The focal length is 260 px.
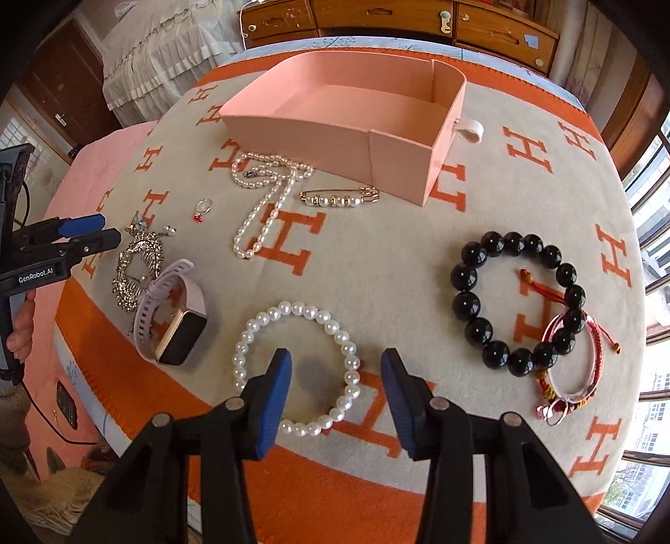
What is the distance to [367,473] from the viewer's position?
109 mm

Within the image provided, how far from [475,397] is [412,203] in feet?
0.399

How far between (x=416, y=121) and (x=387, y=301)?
0.157 m

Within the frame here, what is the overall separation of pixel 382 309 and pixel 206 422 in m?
0.101

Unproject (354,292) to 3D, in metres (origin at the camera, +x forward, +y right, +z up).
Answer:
(0.141, 0.010, -0.002)

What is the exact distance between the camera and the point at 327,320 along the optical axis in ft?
0.449

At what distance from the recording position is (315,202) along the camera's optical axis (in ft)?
0.523

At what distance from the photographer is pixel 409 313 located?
5.20 inches

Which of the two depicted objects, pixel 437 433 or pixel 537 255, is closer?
pixel 437 433

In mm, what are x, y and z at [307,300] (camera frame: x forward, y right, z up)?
(144, -16, -7)

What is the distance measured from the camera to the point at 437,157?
0.407ft

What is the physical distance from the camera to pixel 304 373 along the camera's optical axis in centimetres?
13.2

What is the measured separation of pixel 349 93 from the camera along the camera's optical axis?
201mm

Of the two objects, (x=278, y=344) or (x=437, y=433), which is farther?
(x=278, y=344)

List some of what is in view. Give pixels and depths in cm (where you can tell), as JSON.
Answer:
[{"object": "ring", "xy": [203, 206]}, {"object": "black bead bracelet", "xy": [519, 297]}, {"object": "red cord bracelet", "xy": [574, 359]}, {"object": "pink watch", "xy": [176, 322], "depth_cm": 12.9}, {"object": "pearl necklace", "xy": [271, 196]}, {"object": "silver comb", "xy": [138, 263], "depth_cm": 18.2}]

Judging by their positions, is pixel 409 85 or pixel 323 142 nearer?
pixel 323 142

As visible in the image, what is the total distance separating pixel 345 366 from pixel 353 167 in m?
0.120

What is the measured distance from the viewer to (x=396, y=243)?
5.73 inches
